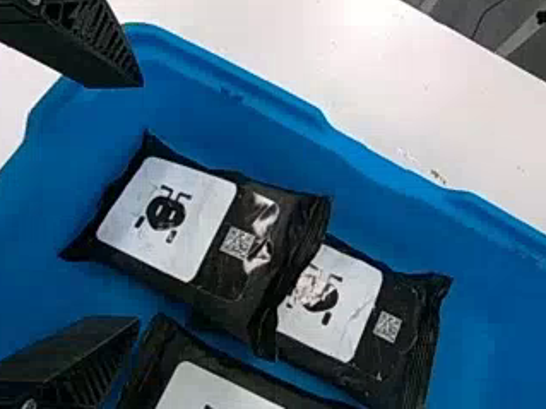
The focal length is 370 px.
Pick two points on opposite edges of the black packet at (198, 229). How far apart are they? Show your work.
Actual span ~ 12.1 cm
Edge pixels: (110, 185), (295, 278)
Span in pixels = sqrt((295 - 110)**2 + (278 - 185)**2) = 207 px
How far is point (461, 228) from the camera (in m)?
0.204
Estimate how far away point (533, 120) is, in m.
0.317
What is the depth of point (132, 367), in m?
0.197
